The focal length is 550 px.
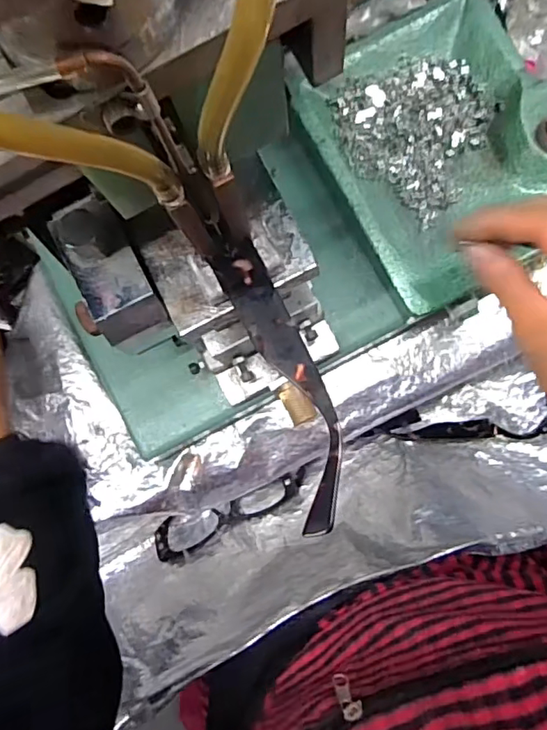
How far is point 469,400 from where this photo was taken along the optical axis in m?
0.554

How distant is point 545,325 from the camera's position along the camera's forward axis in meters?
0.263

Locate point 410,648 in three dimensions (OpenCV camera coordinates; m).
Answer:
(0.077, 0.161, 0.302)

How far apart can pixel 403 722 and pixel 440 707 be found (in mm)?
19

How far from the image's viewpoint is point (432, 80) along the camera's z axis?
0.402 m

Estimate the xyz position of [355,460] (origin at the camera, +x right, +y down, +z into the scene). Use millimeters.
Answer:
(82, 95, 537)

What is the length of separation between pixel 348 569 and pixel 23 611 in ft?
0.764

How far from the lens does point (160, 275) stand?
0.888 feet

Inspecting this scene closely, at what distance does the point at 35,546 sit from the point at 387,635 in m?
0.221

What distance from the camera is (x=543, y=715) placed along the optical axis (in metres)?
0.223

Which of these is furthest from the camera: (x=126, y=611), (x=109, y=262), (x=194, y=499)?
(x=126, y=611)

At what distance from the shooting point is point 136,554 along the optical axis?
0.559 meters

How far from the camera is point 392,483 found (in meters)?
0.497

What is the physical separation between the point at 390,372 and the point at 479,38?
0.819ft

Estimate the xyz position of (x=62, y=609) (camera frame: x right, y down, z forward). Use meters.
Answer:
(-0.129, 0.150, 0.335)

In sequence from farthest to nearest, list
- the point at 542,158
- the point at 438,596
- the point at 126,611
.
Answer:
the point at 126,611, the point at 542,158, the point at 438,596

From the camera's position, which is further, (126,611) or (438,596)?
(126,611)

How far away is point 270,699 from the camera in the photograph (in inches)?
14.32

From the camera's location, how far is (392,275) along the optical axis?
0.372 m

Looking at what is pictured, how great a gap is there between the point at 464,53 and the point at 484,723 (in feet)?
1.382

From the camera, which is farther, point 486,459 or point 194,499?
point 486,459

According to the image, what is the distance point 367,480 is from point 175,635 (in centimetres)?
21.7

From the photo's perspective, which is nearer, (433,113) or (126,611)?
(433,113)
